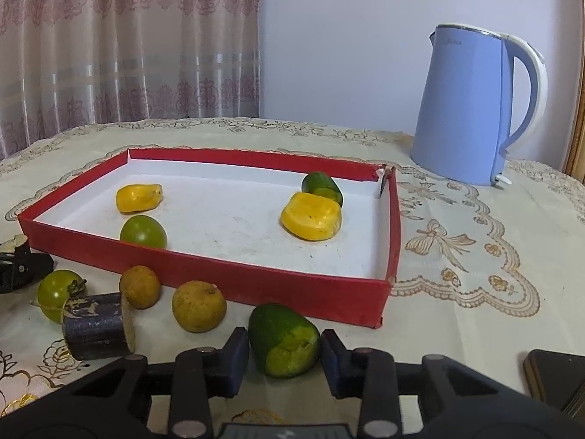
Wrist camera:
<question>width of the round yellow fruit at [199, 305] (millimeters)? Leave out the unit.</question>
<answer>30</answer>
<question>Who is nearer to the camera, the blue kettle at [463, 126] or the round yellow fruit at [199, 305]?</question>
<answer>round yellow fruit</answer>
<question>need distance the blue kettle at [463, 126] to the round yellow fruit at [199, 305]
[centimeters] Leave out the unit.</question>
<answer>42</answer>
